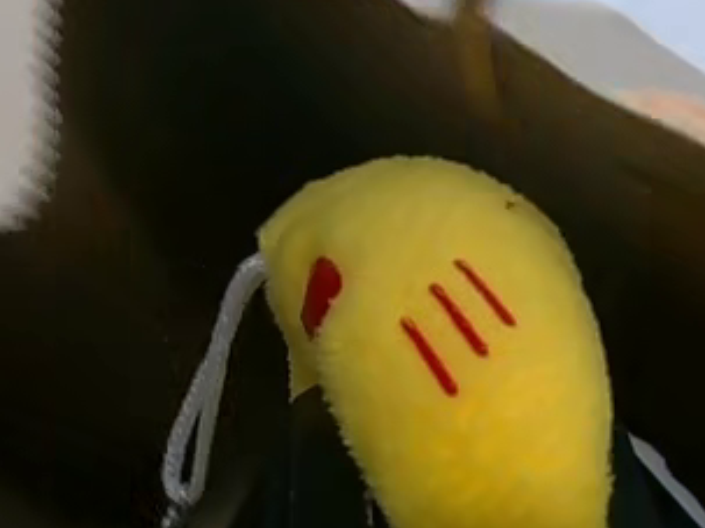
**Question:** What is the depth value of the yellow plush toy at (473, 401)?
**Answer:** 6.3 centimeters

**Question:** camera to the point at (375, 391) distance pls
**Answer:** 6.5 centimeters

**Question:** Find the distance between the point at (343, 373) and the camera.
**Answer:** 6.8 centimeters

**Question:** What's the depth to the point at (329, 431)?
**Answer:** 6.9 centimeters

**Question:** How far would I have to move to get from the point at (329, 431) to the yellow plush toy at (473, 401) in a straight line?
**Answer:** 1.2 centimeters

